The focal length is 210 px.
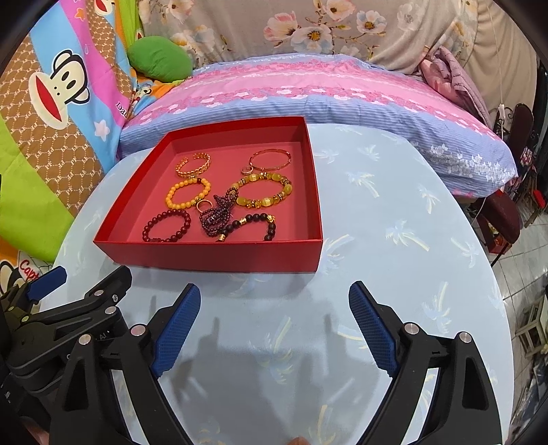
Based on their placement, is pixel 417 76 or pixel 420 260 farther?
pixel 417 76

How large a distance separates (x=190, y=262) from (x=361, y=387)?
182 millimetres

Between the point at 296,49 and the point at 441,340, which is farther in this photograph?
the point at 296,49

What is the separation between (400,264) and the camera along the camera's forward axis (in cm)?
18.3

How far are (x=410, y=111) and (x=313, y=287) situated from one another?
50.1 centimetres

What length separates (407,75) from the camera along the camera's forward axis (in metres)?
0.745

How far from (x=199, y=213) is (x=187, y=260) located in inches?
3.30

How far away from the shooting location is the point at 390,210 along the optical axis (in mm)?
226

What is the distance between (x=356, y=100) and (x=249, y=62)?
0.722 metres

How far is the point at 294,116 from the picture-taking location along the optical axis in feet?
0.973

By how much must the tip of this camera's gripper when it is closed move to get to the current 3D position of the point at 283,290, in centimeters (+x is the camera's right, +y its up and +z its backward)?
(0.6, -1.6, -5.3)

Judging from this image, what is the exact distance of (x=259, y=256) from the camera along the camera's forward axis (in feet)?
0.547

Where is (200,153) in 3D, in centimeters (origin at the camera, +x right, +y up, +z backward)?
(-12.5, 12.9, -32.3)

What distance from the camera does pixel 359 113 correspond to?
1.250ft

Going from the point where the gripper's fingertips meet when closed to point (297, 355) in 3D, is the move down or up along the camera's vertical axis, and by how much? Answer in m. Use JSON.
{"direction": "down", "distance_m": 0.062}

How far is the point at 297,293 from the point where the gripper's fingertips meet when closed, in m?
0.056

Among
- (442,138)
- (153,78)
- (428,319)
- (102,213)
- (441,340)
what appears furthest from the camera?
(153,78)

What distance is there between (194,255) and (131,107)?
620 mm

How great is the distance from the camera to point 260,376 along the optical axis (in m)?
0.137

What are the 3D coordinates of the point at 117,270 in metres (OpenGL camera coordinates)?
(-0.114, -0.029, -0.120)

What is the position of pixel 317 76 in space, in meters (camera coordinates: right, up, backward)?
(0.139, 0.508, -0.559)

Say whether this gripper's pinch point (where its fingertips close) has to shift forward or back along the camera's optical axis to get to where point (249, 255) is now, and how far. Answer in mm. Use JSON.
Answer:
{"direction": "forward", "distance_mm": 37}

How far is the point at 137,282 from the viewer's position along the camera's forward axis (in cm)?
19.4

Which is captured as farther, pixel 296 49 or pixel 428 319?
pixel 296 49

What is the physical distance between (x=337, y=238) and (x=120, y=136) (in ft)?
1.904

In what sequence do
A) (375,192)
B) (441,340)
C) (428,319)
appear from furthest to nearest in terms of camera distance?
(375,192) → (428,319) → (441,340)

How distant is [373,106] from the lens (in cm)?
37.8
